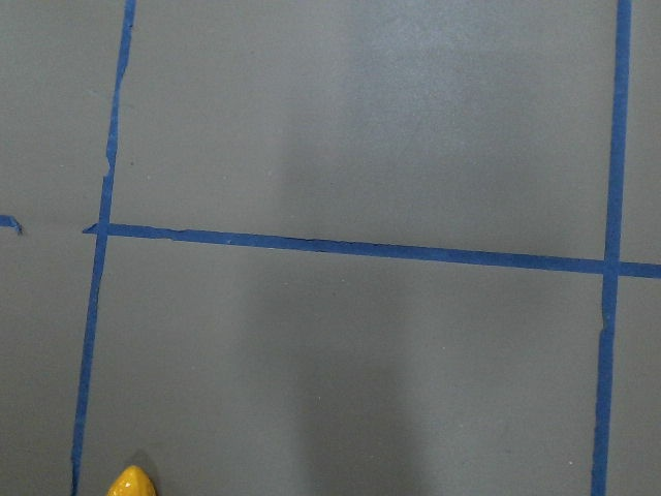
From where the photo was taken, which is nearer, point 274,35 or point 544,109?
point 544,109

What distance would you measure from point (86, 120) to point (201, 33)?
0.411ft

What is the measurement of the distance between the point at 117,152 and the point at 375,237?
0.232 m

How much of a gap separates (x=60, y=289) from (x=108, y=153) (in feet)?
0.405

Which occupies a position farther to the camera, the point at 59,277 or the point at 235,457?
the point at 59,277

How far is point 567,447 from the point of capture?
13.32 inches

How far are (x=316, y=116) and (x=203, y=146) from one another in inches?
3.81

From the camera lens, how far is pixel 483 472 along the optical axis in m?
0.346

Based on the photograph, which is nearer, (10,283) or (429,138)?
(429,138)

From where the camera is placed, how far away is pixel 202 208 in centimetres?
39.1

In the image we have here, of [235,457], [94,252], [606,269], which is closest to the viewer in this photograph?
[606,269]

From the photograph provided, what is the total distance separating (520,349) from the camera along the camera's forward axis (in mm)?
347

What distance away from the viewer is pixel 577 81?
35.3 centimetres

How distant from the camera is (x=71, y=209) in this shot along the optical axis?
0.410m

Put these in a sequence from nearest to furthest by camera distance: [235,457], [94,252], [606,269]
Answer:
[606,269] < [235,457] < [94,252]

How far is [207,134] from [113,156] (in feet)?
0.281

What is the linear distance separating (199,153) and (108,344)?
17.6cm

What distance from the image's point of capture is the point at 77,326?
1.319 feet

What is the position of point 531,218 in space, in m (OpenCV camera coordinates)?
(0.147, -0.021, 0.352)

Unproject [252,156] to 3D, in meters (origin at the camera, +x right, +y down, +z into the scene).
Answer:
(-0.064, -0.073, 0.388)

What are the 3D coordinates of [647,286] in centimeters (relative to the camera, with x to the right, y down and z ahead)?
(22.3, 2.9, 33.7)

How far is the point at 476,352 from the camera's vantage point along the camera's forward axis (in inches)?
13.85

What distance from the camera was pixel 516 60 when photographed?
360 millimetres
